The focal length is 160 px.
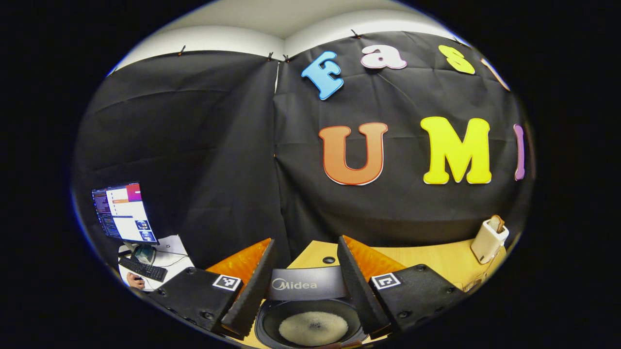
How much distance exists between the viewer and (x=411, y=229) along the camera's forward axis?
0.517 meters

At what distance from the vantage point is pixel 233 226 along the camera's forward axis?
0.709m

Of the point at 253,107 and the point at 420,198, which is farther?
the point at 253,107

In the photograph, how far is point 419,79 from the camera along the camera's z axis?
38.0 cm

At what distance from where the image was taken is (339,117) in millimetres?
655

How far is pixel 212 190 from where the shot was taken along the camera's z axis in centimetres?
65.1

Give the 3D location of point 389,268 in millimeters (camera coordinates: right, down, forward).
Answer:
(54, 72, 77)

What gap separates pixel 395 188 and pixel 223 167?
0.784 metres

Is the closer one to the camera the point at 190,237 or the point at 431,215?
the point at 431,215

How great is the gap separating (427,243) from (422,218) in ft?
0.608

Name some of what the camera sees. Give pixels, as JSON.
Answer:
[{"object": "inner pot", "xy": [313, 327]}, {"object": "monitor", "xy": [123, 213]}]

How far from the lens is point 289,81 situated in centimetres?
75.9

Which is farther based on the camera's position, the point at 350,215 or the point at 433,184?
the point at 350,215

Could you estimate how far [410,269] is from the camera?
0.204 feet

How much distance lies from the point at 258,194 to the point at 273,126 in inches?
17.31

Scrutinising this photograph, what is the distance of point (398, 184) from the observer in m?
0.534

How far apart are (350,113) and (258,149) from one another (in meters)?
0.503

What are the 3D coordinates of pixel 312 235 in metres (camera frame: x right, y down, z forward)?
(0.014, 0.373, 0.784)
